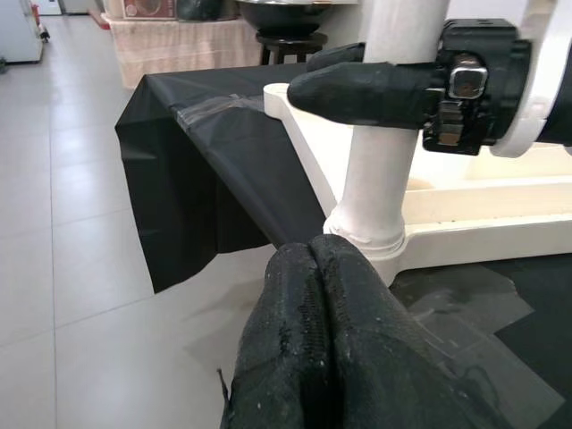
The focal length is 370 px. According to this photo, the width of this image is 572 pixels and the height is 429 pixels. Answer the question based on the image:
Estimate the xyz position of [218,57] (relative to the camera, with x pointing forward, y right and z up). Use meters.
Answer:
(1.203, -0.250, 0.554)

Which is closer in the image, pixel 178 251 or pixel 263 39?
pixel 178 251

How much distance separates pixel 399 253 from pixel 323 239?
146mm

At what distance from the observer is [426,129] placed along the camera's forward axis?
0.16 meters

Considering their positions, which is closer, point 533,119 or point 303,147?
point 533,119

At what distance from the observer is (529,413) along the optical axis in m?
0.16

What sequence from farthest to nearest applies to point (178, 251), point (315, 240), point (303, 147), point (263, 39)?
1. point (263, 39)
2. point (178, 251)
3. point (303, 147)
4. point (315, 240)

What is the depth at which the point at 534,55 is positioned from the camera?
141mm

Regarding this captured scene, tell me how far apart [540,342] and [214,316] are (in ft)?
2.72

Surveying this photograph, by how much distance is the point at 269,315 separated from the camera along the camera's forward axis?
0.07 metres

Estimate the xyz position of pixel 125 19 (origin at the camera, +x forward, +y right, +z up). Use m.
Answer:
(1.029, -0.489, 0.592)

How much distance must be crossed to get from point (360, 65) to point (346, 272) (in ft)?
0.39

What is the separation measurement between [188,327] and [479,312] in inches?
32.03

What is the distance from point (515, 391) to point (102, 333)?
94.3cm

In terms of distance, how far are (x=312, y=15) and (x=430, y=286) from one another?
1053 millimetres

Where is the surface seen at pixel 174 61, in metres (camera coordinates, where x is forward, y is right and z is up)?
(1.129, -0.375, 0.510)

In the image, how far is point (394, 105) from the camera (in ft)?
0.52

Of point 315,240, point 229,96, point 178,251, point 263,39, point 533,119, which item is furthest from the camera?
point 263,39

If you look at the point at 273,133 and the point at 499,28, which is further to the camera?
the point at 273,133

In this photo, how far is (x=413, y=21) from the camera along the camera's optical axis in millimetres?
147

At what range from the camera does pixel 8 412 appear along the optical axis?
2.487ft

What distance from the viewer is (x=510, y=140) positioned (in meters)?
0.15

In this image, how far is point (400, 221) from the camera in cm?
22.0
